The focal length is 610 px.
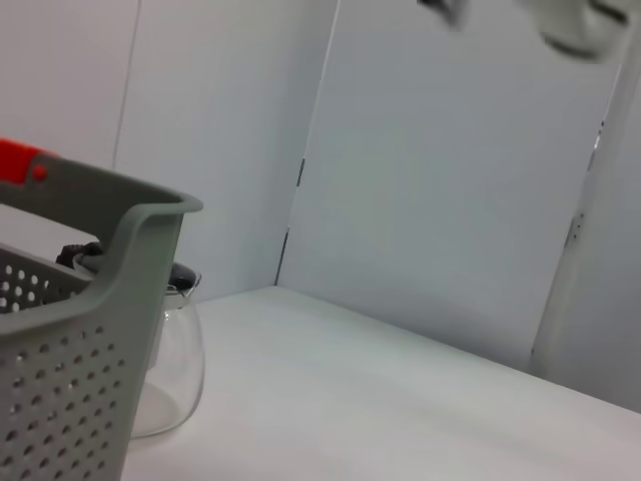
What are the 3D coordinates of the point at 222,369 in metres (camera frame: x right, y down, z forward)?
(-0.091, 0.125, 0.608)

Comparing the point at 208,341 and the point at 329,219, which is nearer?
the point at 208,341

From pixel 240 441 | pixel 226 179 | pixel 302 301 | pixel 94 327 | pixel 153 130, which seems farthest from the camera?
pixel 302 301

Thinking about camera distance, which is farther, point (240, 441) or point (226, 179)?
point (226, 179)

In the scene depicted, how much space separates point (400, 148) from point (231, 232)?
0.282 m

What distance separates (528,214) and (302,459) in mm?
531

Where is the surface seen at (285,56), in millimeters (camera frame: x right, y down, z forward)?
(-38, -254, 829)

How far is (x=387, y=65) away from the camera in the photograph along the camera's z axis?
90.5cm

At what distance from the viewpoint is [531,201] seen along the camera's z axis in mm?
851

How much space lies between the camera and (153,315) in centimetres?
29.2

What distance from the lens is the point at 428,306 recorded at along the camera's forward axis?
0.911m

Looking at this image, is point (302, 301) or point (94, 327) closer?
point (94, 327)

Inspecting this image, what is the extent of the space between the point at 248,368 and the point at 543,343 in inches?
17.88

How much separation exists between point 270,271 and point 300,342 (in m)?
0.240

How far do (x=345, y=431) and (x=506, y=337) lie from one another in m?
0.422

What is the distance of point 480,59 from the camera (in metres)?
0.860

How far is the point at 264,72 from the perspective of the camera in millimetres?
794

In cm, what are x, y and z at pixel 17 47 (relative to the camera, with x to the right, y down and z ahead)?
(-22.8, -15.1, 47.3)

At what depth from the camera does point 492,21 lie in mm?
851

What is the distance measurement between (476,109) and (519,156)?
3.53 inches

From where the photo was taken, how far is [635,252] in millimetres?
815

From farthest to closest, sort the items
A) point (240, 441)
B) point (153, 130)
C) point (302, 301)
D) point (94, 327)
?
point (302, 301) → point (153, 130) → point (240, 441) → point (94, 327)

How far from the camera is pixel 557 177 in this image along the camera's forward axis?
0.838 metres
